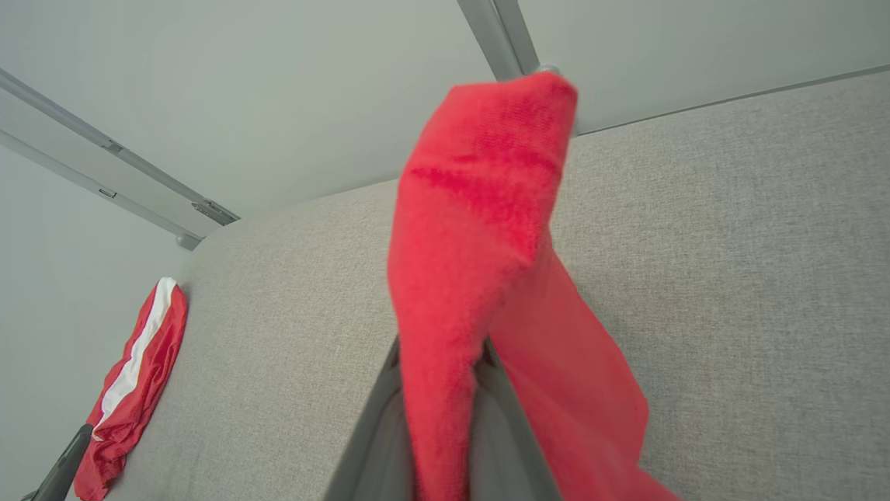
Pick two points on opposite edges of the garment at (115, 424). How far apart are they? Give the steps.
True size ≈ 32.1 cm
Edge pixels: (81, 500), (178, 287)
Size in pixels = √((178 - 81)² + (500 - 287)²) = 234 px
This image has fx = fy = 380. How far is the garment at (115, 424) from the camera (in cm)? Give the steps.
Depth = focal length · true size / size in pixels = 380 · 32.1 / 234 = 52.1 cm
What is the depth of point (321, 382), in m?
0.355
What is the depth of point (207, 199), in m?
1.106
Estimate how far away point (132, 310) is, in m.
0.956
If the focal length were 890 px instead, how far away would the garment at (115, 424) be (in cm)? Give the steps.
Depth = focal length · true size / size in pixels = 890 · 32.1 / 234 = 122.1 cm
